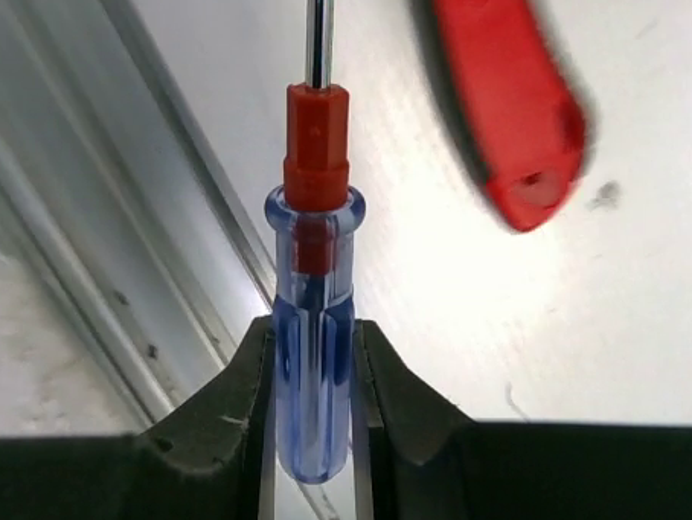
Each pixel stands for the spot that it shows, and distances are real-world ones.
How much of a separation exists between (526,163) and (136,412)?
0.558ft

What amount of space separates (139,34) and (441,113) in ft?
0.328

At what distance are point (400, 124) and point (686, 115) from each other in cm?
9.4

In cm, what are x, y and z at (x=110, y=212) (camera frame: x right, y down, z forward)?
(-8.3, -1.7, 20.7)

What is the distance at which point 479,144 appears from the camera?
0.181 m

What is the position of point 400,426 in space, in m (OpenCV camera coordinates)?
(0.007, 0.023, 0.083)

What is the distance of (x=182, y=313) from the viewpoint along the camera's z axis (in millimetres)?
221

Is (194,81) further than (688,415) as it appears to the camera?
No

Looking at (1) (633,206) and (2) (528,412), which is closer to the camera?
(1) (633,206)

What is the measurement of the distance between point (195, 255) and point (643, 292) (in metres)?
0.161

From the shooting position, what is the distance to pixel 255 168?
7.83 inches

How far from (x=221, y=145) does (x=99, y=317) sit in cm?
8.2

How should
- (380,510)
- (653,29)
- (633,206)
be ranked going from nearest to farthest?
(380,510), (653,29), (633,206)

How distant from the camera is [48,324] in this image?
214 mm

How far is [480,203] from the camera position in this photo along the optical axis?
8.09 inches

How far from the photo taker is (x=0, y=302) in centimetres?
20.8

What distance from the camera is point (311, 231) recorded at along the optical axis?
0.392ft

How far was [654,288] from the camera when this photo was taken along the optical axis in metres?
0.219

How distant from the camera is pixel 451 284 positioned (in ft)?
0.708

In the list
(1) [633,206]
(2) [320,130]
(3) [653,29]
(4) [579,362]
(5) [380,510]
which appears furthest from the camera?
(4) [579,362]

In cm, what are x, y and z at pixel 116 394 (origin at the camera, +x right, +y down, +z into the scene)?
(-8.8, 5.1, 22.8)

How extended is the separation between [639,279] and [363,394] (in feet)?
0.509

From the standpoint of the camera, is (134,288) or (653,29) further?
(134,288)
